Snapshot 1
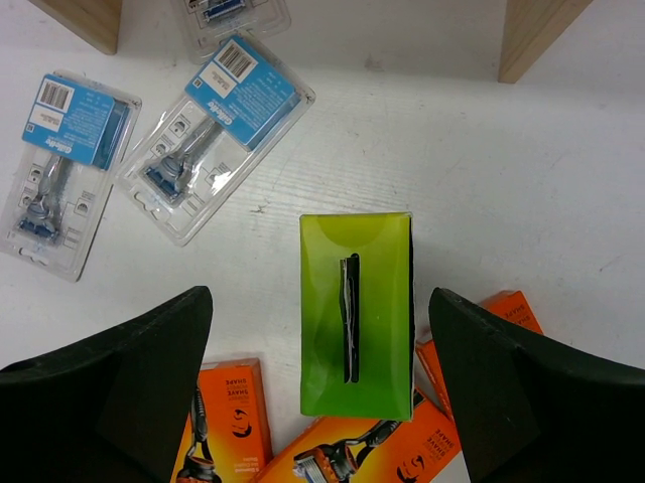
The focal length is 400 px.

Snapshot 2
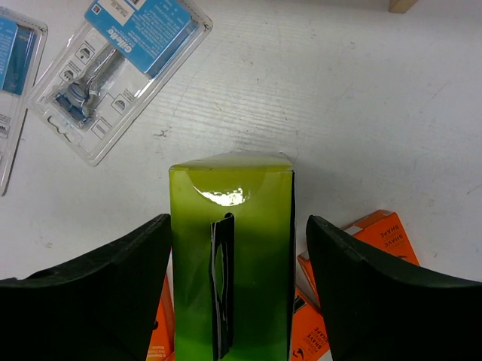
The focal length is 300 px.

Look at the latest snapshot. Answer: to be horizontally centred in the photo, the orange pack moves right.
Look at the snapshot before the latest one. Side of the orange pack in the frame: left.
